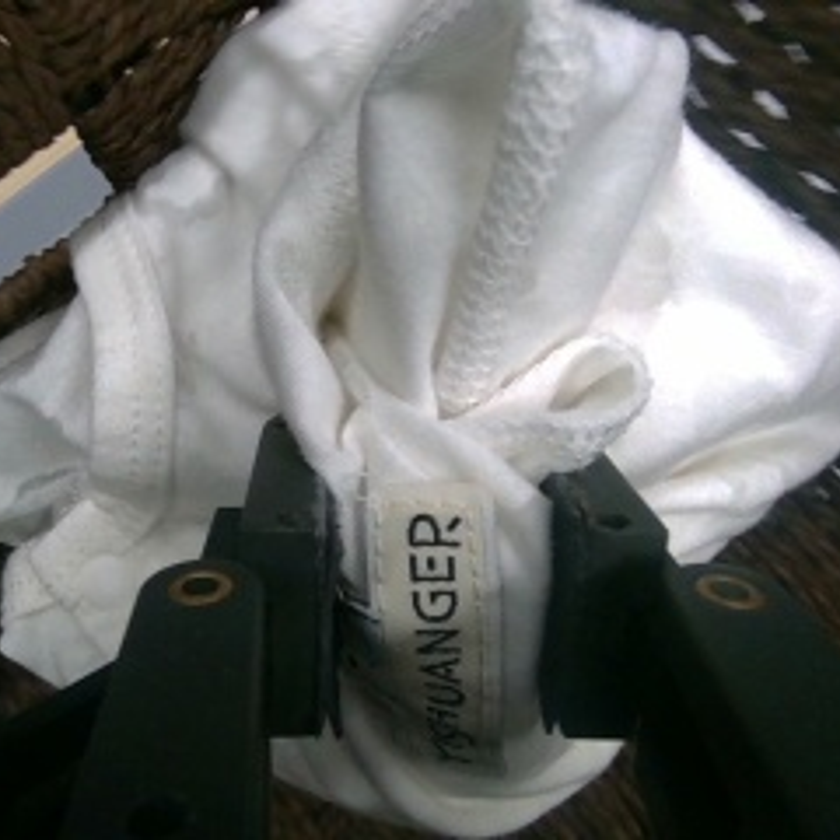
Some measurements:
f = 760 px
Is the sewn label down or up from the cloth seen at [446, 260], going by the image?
down
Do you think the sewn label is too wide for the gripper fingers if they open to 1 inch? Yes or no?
No.
